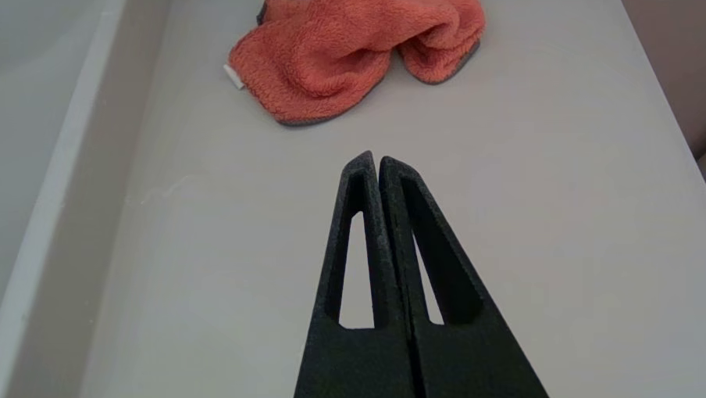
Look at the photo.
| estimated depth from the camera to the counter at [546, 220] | 31.6 centimetres. |
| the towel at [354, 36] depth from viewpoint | 31.7 centimetres. |
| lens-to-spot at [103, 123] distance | 29.5 centimetres. |
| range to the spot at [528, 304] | 29.1 centimetres. |
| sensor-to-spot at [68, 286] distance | 26.0 centimetres. |
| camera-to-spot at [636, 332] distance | 28.4 centimetres. |
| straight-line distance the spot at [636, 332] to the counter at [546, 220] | 8.0 centimetres. |
